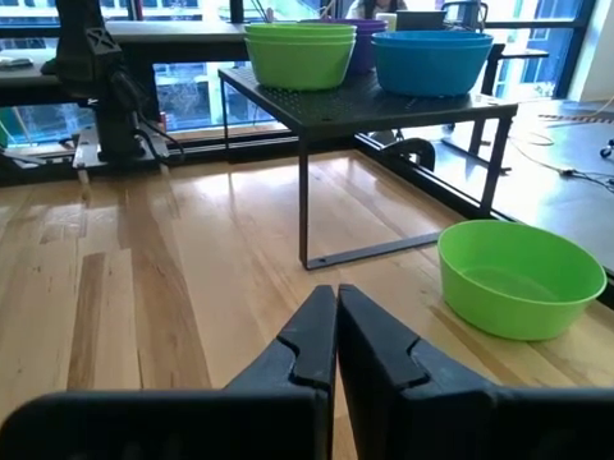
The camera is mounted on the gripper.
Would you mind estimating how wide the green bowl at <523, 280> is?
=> ~11.0 cm
